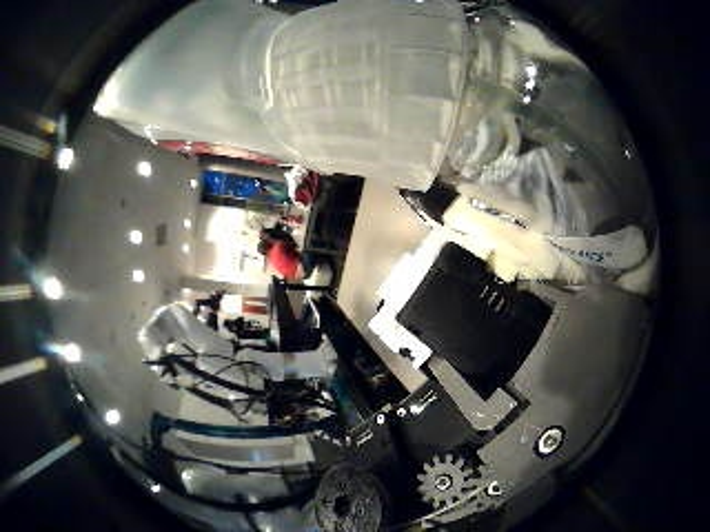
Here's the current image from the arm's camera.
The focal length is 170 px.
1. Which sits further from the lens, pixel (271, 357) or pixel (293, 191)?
Pixel (293, 191).
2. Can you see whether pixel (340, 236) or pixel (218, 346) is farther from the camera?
Pixel (340, 236).
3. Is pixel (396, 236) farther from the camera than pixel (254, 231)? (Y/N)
N.
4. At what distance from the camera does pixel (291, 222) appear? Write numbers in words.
One hundred sixty-seven centimetres.
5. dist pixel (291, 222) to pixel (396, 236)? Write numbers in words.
One hundred forty-nine centimetres.
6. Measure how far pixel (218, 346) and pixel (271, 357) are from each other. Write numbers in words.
Seventeen centimetres.
